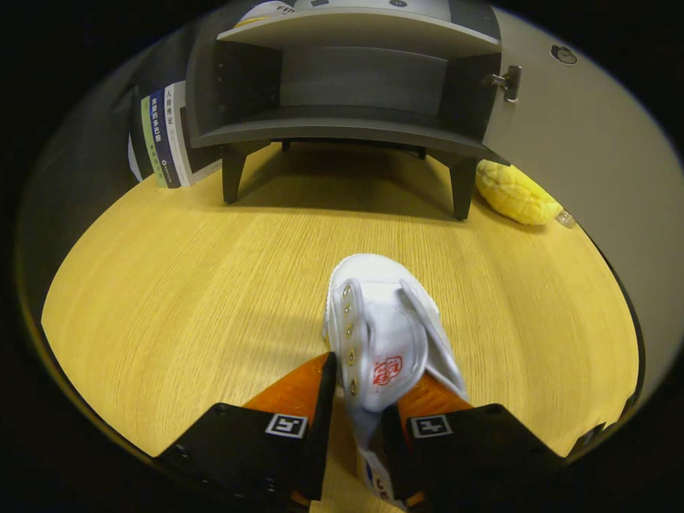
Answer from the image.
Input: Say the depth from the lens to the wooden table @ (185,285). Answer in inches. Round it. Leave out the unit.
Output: 8
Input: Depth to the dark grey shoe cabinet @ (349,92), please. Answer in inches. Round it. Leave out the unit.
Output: 14
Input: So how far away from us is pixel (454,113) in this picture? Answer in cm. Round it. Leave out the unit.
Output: 30
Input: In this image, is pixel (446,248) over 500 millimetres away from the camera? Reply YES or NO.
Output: NO.
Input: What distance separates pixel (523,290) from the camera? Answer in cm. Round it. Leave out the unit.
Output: 21
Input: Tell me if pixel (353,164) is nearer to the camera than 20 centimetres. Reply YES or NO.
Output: NO.
